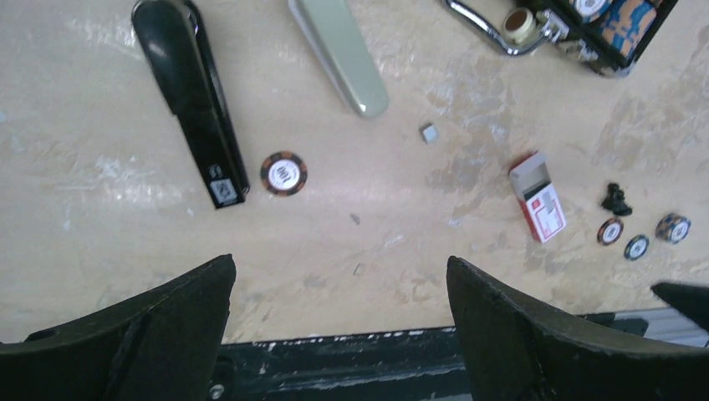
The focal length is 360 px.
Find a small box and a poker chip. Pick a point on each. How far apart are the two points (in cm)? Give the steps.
Small box: pixel (538, 198), depth ≈ 38.8 cm
Poker chip: pixel (284, 169), depth ≈ 30.9 cm
Gap in the image plane ≈ 25.9 cm
Depth gap = 38.8 - 30.9 = 7.9 cm
Distance = √(gap in the image plane² + depth gap²) = √(25.9² + 7.9²) = 27.1 cm
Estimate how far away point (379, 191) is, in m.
0.346
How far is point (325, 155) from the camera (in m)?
0.318
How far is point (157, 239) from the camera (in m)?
0.302
